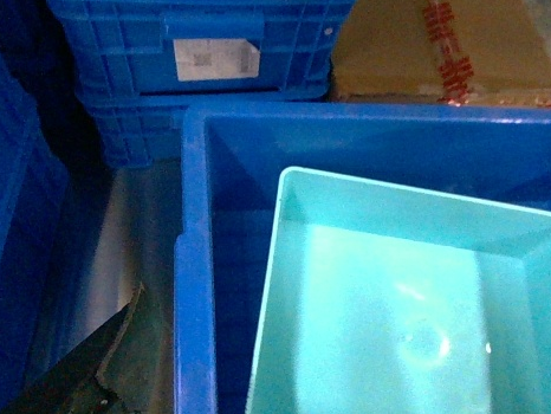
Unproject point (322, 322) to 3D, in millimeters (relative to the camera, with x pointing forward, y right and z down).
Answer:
(500, 50, 121)

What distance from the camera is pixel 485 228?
0.507 meters

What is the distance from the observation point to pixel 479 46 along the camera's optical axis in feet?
2.383

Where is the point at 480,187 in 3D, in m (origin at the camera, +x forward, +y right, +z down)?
(0.549, 0.245, -0.023)

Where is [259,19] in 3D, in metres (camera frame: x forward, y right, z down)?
(0.503, -0.016, -0.198)

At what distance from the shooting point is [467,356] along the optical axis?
1.641ft

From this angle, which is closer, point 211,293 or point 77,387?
point 77,387

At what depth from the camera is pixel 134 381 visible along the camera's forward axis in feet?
0.295

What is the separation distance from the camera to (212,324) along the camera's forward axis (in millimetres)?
317

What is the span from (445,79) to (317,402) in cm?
48.4

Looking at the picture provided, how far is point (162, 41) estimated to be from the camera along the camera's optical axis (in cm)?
51.9

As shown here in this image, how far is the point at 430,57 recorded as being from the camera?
2.288ft

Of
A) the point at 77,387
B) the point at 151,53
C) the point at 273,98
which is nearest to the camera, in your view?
the point at 77,387

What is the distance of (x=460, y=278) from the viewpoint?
1.764 feet

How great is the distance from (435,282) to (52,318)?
48.5 cm

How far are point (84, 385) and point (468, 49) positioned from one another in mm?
776

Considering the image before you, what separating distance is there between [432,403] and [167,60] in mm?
471

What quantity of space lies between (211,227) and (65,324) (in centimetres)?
39.0

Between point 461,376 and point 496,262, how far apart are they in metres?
0.146

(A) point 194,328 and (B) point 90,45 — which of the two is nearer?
(A) point 194,328

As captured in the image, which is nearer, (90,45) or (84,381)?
(84,381)

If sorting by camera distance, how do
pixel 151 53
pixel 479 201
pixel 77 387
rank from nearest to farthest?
pixel 77 387
pixel 479 201
pixel 151 53

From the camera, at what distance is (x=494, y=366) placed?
49.8 centimetres
